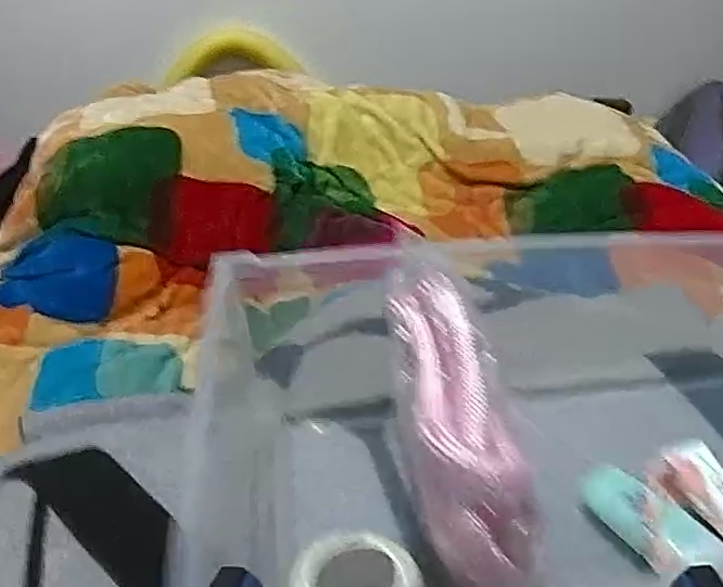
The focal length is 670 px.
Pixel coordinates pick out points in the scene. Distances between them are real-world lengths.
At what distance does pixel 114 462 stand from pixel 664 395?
0.803 feet

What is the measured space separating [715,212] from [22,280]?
0.738 meters

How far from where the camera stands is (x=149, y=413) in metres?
0.468

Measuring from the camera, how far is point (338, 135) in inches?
31.84

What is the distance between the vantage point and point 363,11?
5.154 ft

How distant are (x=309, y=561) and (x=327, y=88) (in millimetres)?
765

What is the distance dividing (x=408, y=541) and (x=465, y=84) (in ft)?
5.406

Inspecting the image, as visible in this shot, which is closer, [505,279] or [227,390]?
[227,390]

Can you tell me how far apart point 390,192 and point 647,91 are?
1.336 metres

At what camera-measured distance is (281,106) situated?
0.805 meters

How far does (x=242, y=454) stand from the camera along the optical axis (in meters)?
0.213

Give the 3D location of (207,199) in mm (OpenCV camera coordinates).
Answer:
(-159, -100, 675)

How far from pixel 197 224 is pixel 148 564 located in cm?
48.8

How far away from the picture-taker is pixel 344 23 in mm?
1579

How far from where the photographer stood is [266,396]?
26.8 centimetres

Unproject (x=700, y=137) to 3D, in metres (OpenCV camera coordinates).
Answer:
(0.885, -0.453, 1.597)

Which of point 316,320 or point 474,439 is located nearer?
point 474,439

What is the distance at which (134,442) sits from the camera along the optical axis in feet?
0.900

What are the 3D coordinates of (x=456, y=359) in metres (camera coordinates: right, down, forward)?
(0.029, 0.020, 0.199)

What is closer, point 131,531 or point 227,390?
point 227,390

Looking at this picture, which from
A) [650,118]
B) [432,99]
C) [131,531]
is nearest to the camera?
[131,531]

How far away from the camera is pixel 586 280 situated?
259 mm

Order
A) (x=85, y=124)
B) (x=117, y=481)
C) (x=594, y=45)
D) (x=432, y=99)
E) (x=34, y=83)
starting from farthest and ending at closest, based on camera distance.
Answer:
(x=594, y=45) → (x=34, y=83) → (x=432, y=99) → (x=85, y=124) → (x=117, y=481)
